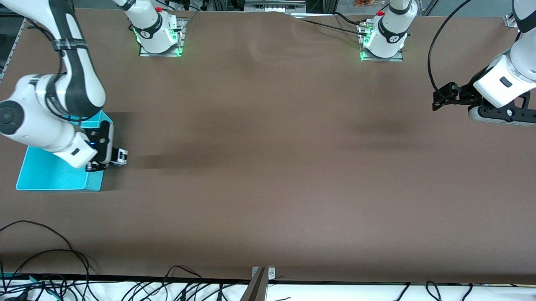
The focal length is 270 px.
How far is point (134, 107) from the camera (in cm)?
116.9
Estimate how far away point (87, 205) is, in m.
1.036
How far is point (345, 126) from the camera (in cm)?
113.9
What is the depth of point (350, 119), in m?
1.148
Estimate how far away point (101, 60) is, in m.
1.245
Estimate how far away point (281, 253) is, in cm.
98.4
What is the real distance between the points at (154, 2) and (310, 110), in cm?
79.7
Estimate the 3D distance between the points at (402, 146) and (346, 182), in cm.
28.7
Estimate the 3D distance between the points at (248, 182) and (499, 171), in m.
0.993
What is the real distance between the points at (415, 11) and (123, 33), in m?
1.259
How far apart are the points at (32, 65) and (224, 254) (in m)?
1.220
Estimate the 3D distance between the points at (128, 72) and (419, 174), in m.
1.306
